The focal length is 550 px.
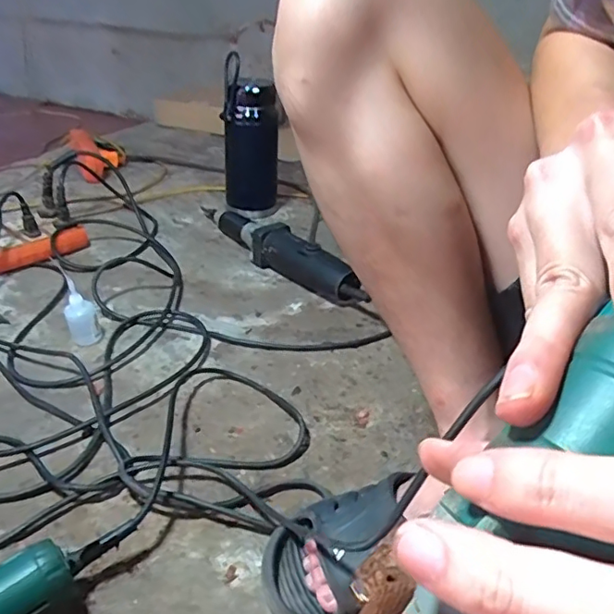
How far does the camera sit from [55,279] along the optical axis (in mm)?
850

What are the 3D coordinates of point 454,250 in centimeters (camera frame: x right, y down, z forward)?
(9.9, -3.8, 37.3)

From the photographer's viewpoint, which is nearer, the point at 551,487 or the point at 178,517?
the point at 551,487

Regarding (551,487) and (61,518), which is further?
(61,518)

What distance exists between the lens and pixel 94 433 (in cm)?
57.2

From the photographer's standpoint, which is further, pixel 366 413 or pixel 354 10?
pixel 366 413

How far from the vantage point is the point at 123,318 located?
0.756 meters

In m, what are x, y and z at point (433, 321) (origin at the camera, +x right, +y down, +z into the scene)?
(0.093, 0.011, 0.408)

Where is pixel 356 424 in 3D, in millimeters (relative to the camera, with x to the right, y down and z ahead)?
(55, 132, 619)

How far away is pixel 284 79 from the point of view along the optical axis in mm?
348

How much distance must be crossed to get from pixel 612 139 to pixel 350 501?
383mm

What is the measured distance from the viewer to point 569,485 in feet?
0.376

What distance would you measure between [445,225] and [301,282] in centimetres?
52.7

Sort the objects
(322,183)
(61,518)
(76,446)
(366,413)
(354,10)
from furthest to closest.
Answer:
(366,413) > (76,446) > (61,518) > (322,183) > (354,10)

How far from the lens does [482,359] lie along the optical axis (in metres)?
0.414

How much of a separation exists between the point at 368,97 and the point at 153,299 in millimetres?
539

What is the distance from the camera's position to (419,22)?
1.072 feet

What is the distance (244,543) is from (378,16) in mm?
429

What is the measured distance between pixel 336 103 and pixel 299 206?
789 millimetres

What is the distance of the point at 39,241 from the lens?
86.5 cm

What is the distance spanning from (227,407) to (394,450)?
19.2 centimetres

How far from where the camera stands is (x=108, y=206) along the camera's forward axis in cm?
105.9

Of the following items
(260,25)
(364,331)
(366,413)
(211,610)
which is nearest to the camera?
(211,610)
